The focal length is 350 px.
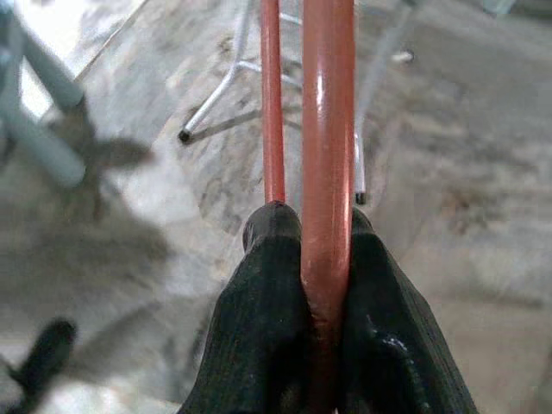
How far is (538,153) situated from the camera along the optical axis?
101.7 cm

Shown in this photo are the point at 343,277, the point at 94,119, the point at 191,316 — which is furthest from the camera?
the point at 94,119

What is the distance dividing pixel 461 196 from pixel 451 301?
28.4 centimetres

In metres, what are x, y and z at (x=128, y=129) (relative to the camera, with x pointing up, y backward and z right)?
(0.195, -0.937, -0.395)

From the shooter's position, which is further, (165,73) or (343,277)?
(165,73)

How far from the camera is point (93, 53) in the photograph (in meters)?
1.03

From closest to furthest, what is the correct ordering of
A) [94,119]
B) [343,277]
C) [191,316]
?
1. [343,277]
2. [191,316]
3. [94,119]

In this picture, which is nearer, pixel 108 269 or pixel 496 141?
pixel 108 269

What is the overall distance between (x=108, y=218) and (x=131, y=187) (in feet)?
0.30

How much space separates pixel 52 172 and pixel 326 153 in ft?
3.10

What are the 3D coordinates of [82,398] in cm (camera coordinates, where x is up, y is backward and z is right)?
(-38.2, -68.4, -37.7)

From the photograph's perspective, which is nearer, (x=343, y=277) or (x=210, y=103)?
(x=343, y=277)

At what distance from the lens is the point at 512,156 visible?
100.4 centimetres

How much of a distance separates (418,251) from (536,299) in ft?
1.00

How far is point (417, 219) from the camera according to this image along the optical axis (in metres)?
0.90

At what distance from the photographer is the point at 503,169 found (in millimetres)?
983

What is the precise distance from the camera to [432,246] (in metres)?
0.87

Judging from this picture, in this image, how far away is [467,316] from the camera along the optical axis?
824 mm

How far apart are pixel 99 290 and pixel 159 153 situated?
0.36 m

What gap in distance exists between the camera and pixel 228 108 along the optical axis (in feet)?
3.25

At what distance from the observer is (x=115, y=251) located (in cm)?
82.9

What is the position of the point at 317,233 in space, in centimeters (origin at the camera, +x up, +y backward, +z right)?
(-0.5, -6.0, 0.7)

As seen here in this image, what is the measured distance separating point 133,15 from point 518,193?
125.9 cm
